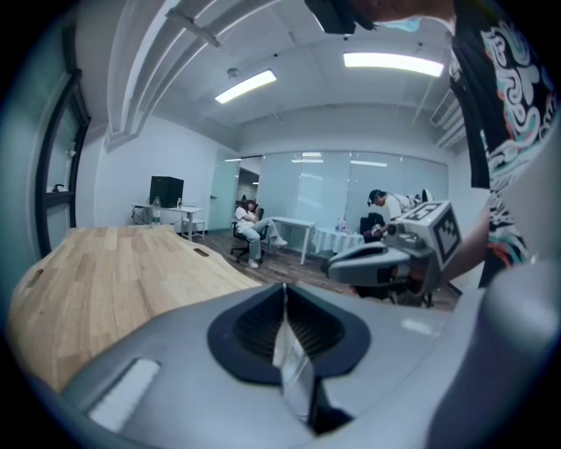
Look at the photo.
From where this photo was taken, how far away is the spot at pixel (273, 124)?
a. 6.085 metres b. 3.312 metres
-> b
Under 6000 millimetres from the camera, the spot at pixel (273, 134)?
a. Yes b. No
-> a
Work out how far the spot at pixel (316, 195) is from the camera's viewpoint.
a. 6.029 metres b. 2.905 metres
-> b
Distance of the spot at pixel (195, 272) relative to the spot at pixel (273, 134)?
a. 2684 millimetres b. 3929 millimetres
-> b
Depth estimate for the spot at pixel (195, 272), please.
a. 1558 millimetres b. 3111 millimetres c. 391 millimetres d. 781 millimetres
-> c
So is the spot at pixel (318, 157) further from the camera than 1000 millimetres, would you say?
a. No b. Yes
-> b
